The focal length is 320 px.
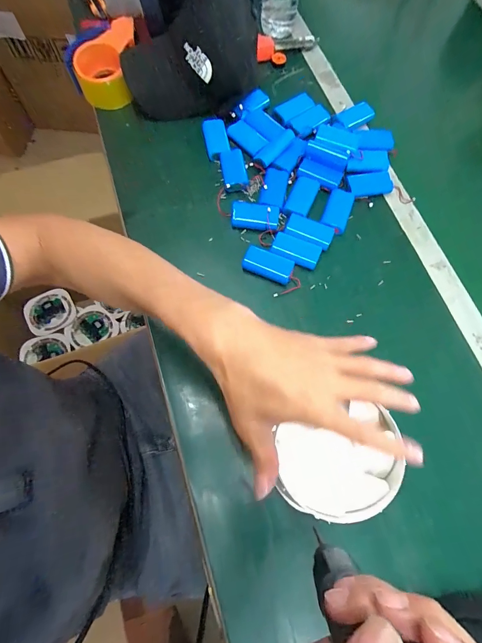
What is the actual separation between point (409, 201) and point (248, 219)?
0.848ft

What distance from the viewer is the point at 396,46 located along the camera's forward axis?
912 mm

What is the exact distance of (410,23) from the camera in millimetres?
847

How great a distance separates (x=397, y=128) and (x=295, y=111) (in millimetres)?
692

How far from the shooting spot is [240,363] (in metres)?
0.23

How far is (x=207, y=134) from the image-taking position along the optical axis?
549 mm

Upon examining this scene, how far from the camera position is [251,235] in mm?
481

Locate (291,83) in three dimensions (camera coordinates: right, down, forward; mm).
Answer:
(92, -432, 589)

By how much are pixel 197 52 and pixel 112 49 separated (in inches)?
6.05

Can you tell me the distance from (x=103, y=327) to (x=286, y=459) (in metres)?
0.82

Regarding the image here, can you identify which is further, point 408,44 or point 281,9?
point 408,44

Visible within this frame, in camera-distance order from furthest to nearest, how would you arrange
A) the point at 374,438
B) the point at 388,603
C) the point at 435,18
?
1. the point at 435,18
2. the point at 374,438
3. the point at 388,603

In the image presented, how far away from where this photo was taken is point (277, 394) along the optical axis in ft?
0.75

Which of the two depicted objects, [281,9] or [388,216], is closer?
[388,216]

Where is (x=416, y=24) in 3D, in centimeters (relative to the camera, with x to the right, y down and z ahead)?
(46.0, -77.5, 84.8)

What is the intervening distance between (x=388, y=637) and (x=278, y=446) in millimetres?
180

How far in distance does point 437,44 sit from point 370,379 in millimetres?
1053

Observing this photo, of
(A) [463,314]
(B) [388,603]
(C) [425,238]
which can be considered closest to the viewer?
(B) [388,603]

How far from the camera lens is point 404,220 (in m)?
0.49

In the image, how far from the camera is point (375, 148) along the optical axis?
51.0cm

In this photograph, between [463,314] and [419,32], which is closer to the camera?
[463,314]

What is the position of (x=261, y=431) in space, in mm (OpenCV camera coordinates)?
(15, 81, 237)

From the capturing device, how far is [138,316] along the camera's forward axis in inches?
41.54
